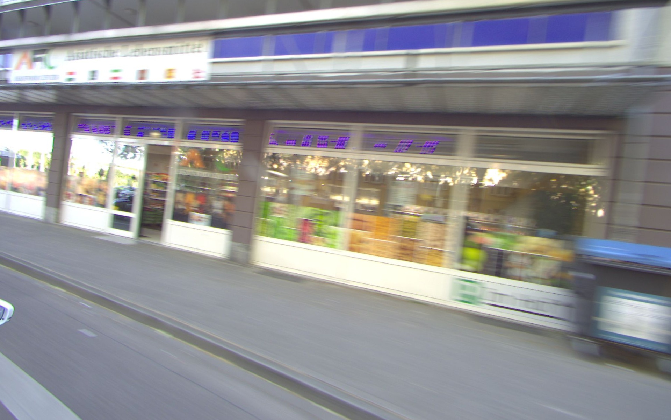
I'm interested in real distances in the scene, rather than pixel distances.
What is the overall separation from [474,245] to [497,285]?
2.34 feet

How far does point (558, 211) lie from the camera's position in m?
5.83

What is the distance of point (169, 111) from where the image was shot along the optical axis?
26.6ft

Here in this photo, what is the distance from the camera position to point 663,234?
4.77 meters

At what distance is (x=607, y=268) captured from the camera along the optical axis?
4.05 metres

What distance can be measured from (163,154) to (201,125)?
1113 centimetres

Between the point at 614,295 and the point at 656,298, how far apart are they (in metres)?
0.40

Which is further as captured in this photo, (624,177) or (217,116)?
(217,116)

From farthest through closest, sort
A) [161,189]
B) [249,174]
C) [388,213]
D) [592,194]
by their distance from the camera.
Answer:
[388,213], [161,189], [249,174], [592,194]

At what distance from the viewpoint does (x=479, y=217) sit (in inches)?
637

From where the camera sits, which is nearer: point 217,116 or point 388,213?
point 217,116

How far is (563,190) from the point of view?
710cm

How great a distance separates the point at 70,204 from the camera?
31.0ft

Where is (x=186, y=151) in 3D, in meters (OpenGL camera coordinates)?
(-3.63, 1.57, -8.29)

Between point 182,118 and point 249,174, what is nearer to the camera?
point 249,174

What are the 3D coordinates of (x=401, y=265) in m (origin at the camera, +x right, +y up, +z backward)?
(1.16, -0.79, -6.19)

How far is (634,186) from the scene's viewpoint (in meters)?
4.82

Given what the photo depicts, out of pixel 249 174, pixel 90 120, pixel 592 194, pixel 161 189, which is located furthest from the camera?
pixel 161 189

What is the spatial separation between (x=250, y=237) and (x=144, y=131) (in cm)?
518

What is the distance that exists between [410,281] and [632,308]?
2.98 meters

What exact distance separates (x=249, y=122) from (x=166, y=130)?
4090 mm

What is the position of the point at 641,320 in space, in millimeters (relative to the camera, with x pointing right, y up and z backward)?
(3504, -1112, -3963)

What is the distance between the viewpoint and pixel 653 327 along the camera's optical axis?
154 inches
